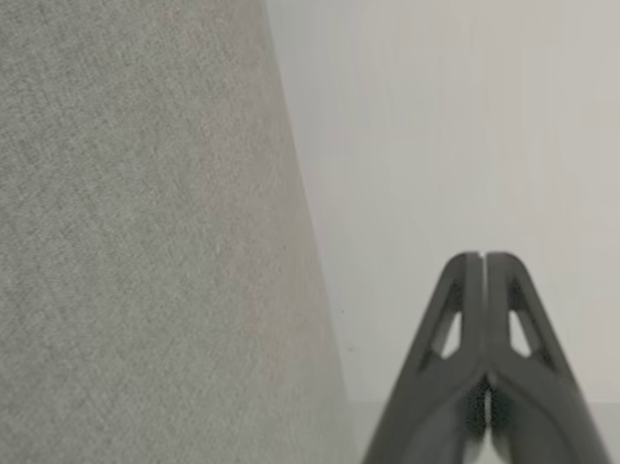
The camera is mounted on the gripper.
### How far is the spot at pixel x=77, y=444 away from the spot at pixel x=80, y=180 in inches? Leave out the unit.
3.3

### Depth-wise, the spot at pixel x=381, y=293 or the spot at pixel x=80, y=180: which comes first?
spot at pixel x=80, y=180

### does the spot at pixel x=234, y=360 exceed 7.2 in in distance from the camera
Yes.

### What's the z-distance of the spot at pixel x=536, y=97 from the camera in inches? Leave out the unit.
21.5

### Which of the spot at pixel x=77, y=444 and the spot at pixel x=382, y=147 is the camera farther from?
spot at pixel x=382, y=147

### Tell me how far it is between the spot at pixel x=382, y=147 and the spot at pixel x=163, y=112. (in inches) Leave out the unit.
15.1

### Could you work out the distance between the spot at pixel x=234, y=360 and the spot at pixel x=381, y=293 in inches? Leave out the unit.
17.1

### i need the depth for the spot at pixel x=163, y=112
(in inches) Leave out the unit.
10.7

